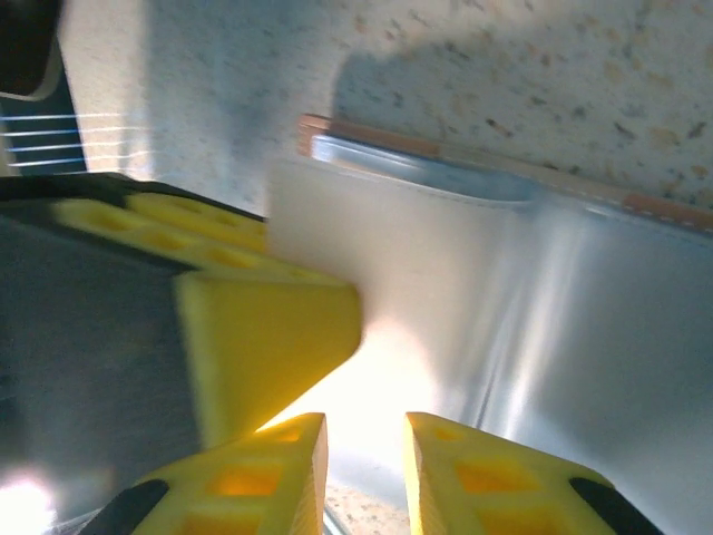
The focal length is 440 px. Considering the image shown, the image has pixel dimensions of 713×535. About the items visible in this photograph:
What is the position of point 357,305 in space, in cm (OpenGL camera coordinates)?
(0.0, -0.8, -10.7)

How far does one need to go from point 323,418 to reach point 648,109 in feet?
0.26

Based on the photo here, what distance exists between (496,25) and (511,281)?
5.4 cm

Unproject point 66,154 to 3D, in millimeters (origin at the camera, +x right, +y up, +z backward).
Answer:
(-374, 151, -553)

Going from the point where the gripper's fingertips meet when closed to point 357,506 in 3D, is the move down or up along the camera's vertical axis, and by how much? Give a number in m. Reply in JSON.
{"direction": "down", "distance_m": 0.071}

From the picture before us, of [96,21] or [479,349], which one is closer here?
[479,349]

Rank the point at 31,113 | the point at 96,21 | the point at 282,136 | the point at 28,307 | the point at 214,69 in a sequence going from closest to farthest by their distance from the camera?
1. the point at 28,307
2. the point at 282,136
3. the point at 214,69
4. the point at 96,21
5. the point at 31,113

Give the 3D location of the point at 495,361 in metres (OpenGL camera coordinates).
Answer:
(0.032, -0.021, -0.101)

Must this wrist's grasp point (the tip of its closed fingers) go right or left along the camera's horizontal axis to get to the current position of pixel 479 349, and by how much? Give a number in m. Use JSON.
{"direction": "right", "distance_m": 0.027}

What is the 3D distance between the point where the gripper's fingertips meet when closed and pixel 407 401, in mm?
29

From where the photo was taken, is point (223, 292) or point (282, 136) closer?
point (223, 292)

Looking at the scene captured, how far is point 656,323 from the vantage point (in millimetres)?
76

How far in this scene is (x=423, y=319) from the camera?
4.30 inches

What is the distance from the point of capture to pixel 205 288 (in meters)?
0.07

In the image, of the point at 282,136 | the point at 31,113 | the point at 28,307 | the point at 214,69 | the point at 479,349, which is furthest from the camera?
the point at 31,113

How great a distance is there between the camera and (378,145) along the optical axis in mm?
120

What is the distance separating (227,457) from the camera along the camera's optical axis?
0.231ft

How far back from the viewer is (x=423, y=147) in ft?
0.37

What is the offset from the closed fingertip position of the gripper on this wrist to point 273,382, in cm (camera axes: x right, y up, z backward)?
(-1.7, 1.4, 1.1)

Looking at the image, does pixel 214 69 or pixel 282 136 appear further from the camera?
pixel 214 69

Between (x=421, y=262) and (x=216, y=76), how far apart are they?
14.7 cm

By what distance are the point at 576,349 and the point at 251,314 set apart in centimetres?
6.4

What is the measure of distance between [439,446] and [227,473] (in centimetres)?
3.5

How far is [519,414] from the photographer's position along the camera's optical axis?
10.0 cm

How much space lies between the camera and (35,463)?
7.8 centimetres

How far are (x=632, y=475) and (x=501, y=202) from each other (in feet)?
0.19

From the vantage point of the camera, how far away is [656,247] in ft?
0.24
